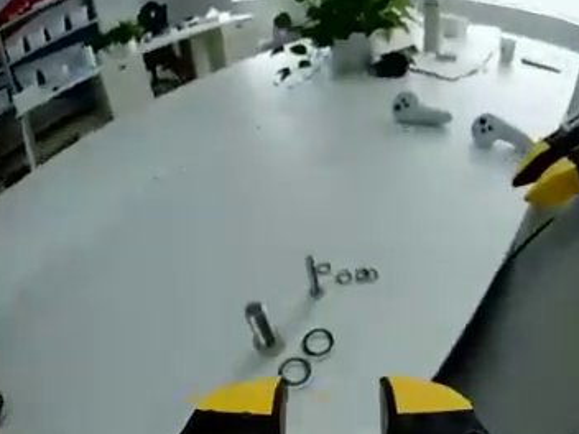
1. Along the viewing direction, how far away is pixel (112, 326), in inches?
16.2
2. am i right that pixel (247, 229) is further from camera than pixel (329, 124)
nope
3. Is pixel (191, 403) nearer to the camera than pixel (226, 270), or the other way round?
pixel (191, 403)
4. What's the spatial distance between pixel (226, 270) and pixel (247, 229), in inches?
3.2
5. Work out whether pixel (446, 433) or pixel (86, 397) is the more distant one.
pixel (86, 397)
